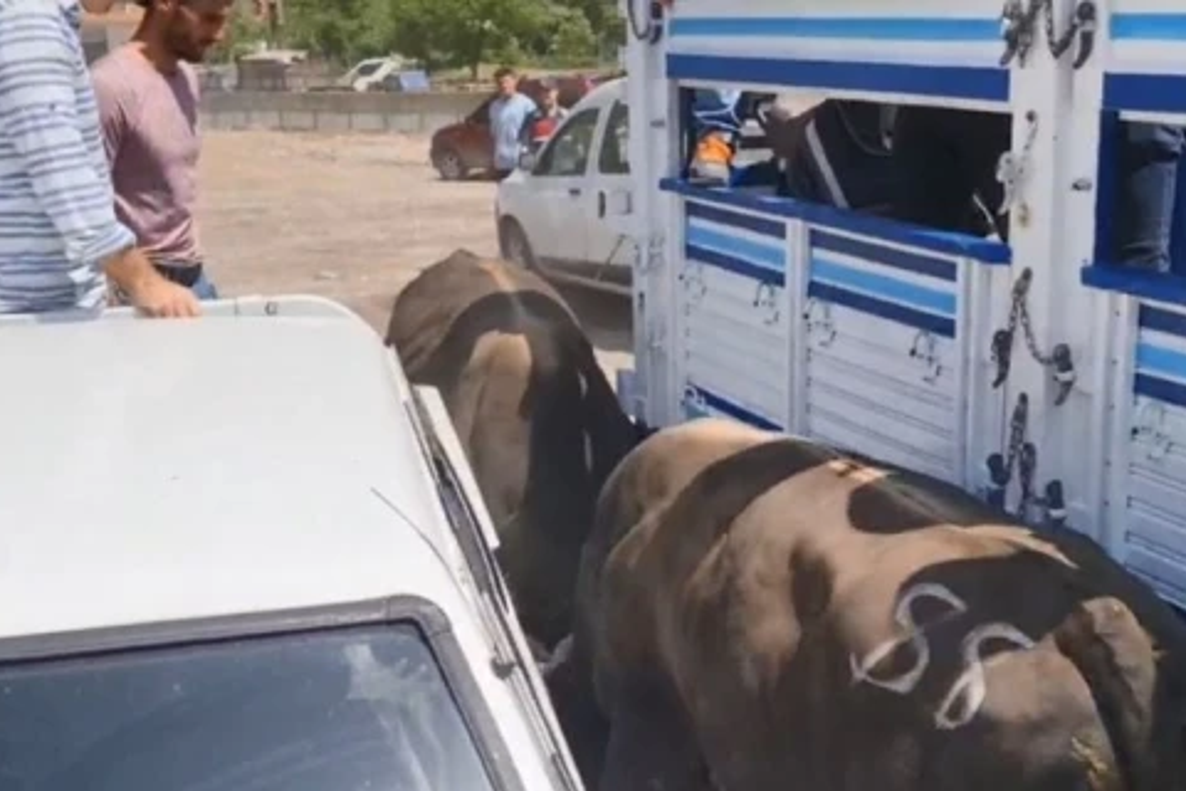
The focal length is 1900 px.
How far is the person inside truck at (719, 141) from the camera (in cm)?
640.0
